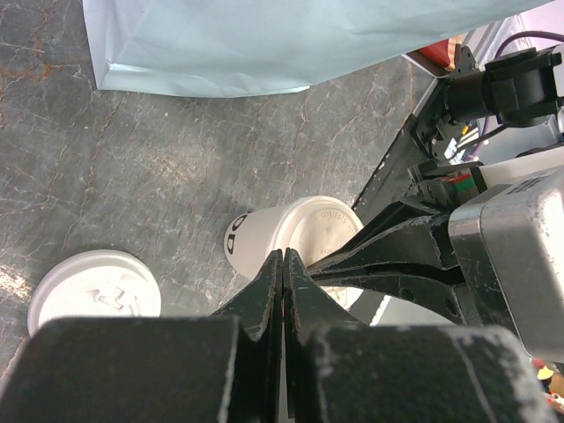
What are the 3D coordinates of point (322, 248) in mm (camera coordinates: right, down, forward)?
(24, 25, 242)

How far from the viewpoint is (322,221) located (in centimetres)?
24.1

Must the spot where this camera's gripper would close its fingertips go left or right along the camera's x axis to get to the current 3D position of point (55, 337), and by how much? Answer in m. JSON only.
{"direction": "left", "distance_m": 0.020}

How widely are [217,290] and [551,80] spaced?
16.82 inches

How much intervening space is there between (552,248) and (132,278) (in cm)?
25.7

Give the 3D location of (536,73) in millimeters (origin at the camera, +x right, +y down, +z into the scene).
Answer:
(282, -157, 387)

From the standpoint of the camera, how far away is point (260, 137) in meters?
0.346

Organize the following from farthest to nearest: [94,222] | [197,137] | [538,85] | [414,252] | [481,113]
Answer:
1. [481,113]
2. [538,85]
3. [197,137]
4. [94,222]
5. [414,252]

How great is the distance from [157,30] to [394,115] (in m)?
0.355

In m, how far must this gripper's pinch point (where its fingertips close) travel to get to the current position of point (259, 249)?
0.092

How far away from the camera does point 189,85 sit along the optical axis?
269mm

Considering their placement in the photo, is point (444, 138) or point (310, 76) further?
point (444, 138)

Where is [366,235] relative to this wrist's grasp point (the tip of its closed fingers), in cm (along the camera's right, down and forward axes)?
(5.3, -0.4, 7.4)

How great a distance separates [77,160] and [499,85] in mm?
463

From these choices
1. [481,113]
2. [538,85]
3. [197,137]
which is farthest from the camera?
[481,113]

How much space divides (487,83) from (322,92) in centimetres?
22.8

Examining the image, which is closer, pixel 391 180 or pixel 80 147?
pixel 80 147

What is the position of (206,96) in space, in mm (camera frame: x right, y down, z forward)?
(-68, -98, 289)

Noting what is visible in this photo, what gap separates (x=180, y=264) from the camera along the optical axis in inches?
11.99

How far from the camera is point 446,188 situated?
0.134m

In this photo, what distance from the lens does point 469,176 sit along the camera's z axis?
0.132 metres

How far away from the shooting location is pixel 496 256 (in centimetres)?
8.7

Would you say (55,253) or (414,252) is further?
(55,253)

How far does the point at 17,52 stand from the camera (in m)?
0.238

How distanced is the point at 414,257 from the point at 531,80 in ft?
1.193

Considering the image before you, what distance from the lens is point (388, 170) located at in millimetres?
450

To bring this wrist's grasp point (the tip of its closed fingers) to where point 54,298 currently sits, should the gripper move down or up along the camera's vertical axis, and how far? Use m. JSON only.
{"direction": "down", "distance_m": 0.040}
